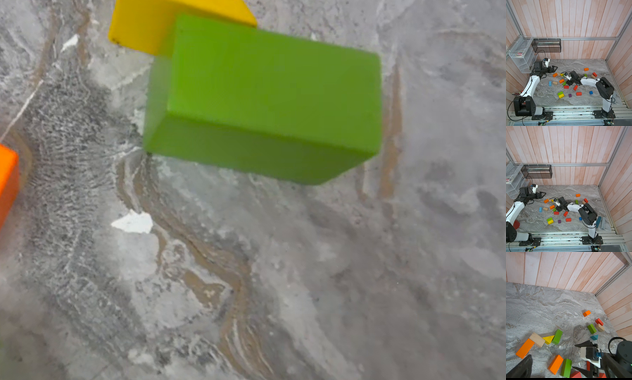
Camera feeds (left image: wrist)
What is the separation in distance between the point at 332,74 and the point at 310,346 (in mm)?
75

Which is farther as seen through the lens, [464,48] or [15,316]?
[464,48]

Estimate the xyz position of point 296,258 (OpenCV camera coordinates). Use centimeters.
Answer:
(1.1, 2.1, 16.7)

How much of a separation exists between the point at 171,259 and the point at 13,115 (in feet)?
0.22

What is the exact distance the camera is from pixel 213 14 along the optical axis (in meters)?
0.14

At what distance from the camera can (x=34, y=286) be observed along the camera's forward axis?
0.420 ft

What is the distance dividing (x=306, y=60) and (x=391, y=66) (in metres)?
0.06

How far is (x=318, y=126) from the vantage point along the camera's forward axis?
0.15 m

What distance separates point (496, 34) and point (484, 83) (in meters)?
0.02

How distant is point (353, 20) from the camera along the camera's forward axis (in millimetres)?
203

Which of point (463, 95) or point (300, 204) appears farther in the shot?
point (463, 95)

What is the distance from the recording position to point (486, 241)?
198 millimetres

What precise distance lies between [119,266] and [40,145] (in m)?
0.04

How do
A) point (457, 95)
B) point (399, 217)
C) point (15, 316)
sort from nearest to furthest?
point (15, 316), point (399, 217), point (457, 95)

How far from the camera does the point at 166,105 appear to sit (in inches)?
5.18

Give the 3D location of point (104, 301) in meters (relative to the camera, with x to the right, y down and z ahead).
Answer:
(-0.043, 0.031, 0.136)

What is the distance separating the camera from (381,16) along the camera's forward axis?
0.21 meters

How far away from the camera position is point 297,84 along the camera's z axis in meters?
0.15

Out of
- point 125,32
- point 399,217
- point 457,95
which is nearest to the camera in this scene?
point 125,32

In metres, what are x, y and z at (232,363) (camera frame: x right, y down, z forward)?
(-0.007, 0.049, 0.148)

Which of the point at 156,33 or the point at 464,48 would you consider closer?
the point at 156,33

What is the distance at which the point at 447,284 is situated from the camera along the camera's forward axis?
0.19 metres

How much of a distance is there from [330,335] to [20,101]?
0.394ft
